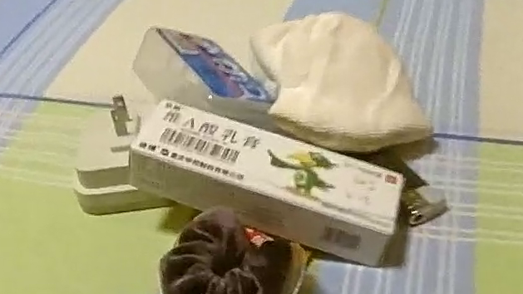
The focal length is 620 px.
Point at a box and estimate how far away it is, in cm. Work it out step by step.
Pixel: (331, 202)
Edge pixels: (135, 137), (396, 224)
Size in pixels = sqrt((396 - 135)^2 + (224 - 137)^2) = 275 px
Real size: about 12.7 cm
Distance from the camera = focal length * real size / size in pixels = 620 * 12.7 / 275 = 28.6 cm
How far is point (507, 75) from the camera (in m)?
0.383
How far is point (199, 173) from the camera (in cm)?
28.1
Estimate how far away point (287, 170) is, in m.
0.289
